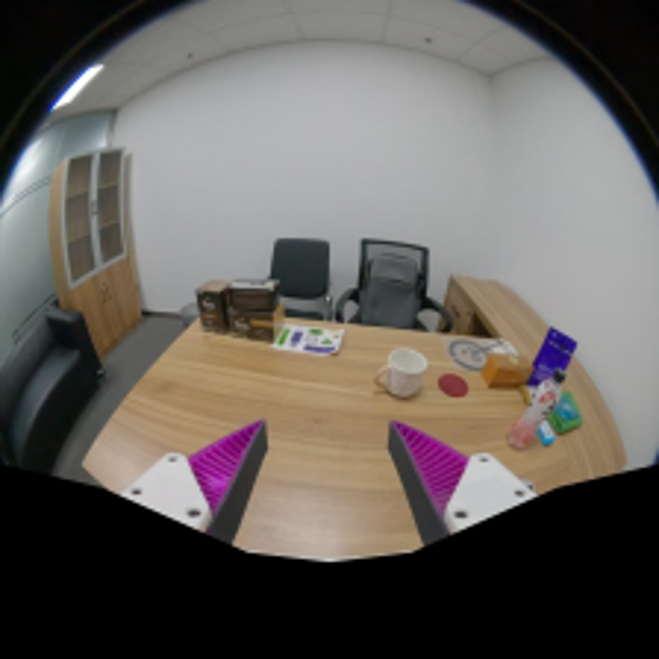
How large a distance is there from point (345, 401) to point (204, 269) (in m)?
1.865

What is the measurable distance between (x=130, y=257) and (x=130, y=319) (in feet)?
1.951

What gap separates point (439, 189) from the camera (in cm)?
150.0

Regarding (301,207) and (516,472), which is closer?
(516,472)

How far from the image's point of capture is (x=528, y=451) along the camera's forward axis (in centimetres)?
40.5

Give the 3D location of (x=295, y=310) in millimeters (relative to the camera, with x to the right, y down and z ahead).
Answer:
(-222, -119, 1661)

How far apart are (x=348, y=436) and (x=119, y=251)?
2442mm

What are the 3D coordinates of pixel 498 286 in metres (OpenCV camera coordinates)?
(1.087, -0.270, 1.383)

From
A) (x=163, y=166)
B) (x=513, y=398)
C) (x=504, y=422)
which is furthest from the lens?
(x=163, y=166)

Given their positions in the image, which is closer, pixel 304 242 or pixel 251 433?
pixel 251 433

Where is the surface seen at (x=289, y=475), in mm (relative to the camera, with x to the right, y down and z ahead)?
(-71, 260, 400)

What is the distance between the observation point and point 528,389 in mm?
546

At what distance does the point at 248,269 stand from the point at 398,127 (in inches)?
61.27

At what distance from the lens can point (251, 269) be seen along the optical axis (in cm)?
191.2

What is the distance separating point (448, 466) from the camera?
0.097 m

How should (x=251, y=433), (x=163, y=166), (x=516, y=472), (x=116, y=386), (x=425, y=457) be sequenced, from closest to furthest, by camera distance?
(x=425, y=457)
(x=251, y=433)
(x=516, y=472)
(x=116, y=386)
(x=163, y=166)

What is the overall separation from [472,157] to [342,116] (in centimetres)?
96.9

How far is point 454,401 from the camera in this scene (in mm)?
568

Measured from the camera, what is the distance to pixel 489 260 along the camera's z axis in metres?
1.676

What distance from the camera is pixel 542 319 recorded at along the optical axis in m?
1.027

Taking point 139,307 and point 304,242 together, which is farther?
point 139,307

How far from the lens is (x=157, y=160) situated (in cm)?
143.0

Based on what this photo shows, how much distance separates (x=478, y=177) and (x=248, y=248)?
5.992 ft
